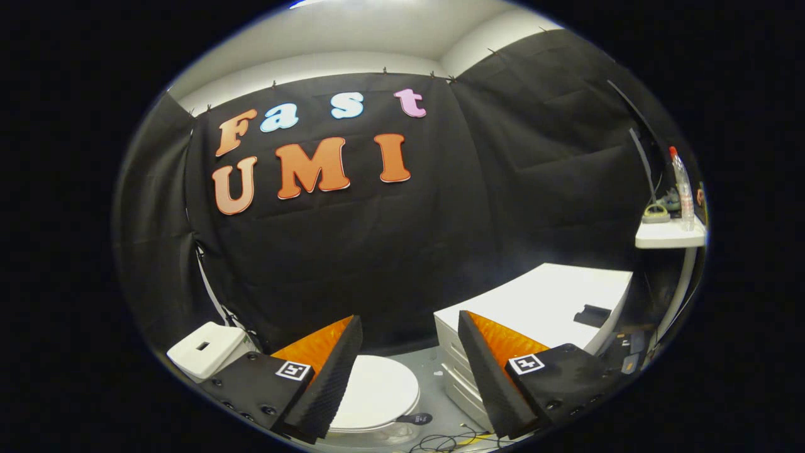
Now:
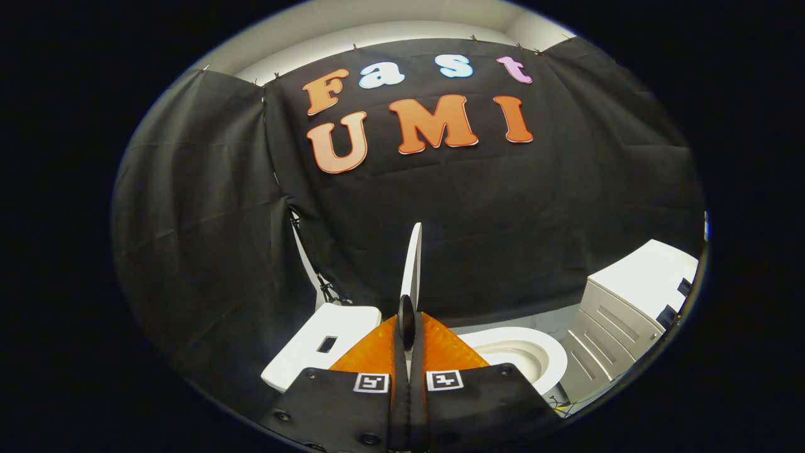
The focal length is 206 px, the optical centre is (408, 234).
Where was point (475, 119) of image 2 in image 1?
[349, 162]
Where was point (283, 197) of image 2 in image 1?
[191, 233]
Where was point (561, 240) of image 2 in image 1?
[447, 274]
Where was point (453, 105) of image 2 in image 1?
[331, 148]
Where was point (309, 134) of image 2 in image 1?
[214, 175]
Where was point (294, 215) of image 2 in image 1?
[200, 250]
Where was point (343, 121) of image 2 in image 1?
[239, 164]
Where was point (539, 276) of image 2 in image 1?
[429, 312]
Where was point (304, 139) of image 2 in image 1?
[210, 179]
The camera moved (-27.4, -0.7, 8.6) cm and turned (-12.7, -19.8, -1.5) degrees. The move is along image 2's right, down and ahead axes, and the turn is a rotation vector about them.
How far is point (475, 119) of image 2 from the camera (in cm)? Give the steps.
Match in image 1: (349, 162)
Lens distortion: too large to triangulate
Estimated depth ~ 79.3 cm
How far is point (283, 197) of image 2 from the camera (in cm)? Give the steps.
Match in image 1: (191, 233)
Lens distortion: too large to triangulate
Estimated depth ~ 101.0 cm
